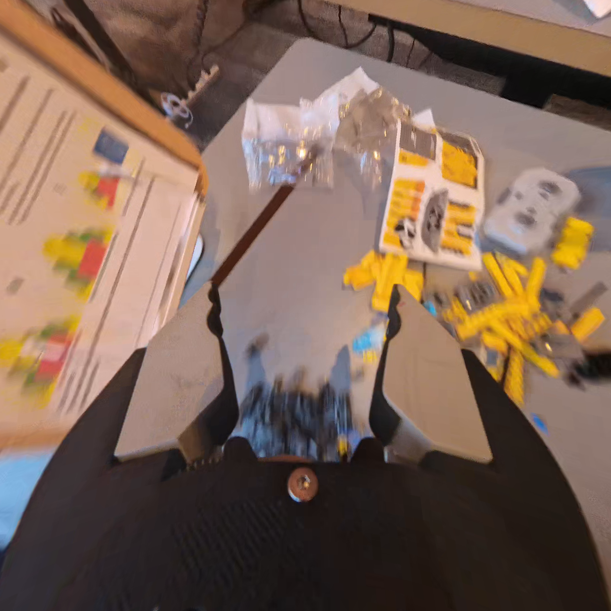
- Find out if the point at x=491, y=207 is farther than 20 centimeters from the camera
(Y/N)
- Y
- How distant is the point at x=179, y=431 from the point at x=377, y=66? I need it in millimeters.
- 560 millimeters
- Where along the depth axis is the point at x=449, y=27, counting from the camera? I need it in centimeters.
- 33.4 centimeters
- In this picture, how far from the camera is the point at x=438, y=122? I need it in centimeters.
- 36.8 centimeters
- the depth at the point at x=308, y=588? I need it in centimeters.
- 3.8 centimeters
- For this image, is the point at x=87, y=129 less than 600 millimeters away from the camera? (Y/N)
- Y
